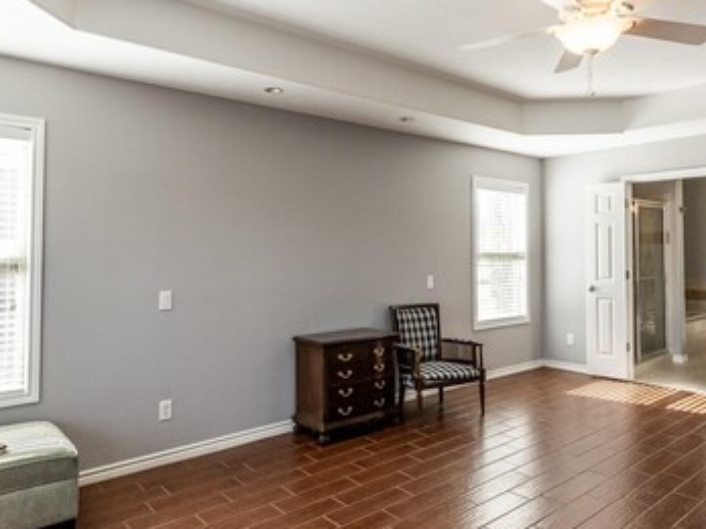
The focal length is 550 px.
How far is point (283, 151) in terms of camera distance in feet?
14.1

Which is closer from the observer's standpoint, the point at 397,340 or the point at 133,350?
the point at 133,350

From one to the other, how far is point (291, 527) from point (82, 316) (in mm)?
1798

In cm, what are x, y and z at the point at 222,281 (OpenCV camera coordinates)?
(-92, 14, 396)

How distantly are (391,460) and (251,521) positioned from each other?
1.11 metres

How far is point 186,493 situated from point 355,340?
1.54 meters

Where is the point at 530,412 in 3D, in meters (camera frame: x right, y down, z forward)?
(1.54, 1.29, 4.59)

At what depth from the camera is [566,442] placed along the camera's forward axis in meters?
3.80

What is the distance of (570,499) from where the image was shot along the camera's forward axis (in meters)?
2.90

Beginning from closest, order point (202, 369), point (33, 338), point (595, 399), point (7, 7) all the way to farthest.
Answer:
point (7, 7) → point (33, 338) → point (202, 369) → point (595, 399)

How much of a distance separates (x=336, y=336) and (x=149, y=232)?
5.03 ft

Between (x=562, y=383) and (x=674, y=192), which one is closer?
(x=562, y=383)

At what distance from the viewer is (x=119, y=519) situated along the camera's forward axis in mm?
2858

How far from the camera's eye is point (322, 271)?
448 centimetres

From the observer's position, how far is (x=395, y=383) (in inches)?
173

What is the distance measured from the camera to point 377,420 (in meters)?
4.27

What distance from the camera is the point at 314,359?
13.3ft

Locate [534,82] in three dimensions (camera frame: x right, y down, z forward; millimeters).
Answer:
(1521, -1502, 4601)

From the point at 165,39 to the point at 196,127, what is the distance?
0.78 meters

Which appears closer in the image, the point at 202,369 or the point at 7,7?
the point at 7,7

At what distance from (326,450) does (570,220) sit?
4.01 meters

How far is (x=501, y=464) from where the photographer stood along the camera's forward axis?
11.3ft

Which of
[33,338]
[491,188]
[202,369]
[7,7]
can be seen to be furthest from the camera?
[491,188]
